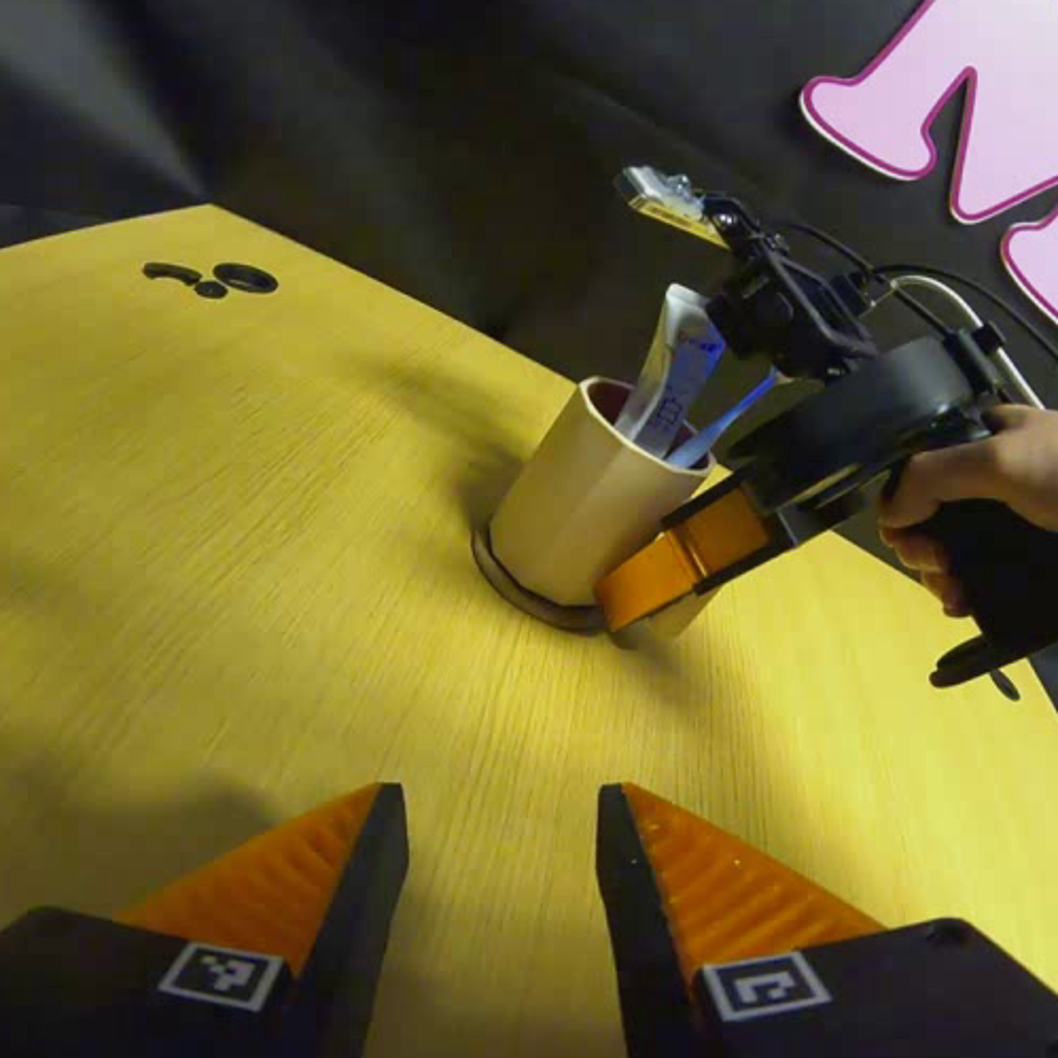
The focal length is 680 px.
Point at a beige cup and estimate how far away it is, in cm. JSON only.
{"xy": [590, 497], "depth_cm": 30.9}
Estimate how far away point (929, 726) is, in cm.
43.9
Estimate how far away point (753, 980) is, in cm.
6.4
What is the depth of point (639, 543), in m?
0.323
